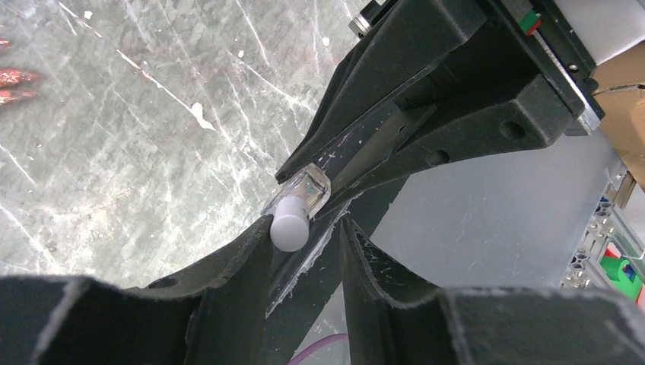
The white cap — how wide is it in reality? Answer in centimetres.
1.4cm
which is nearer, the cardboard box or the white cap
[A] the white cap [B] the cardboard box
[A]
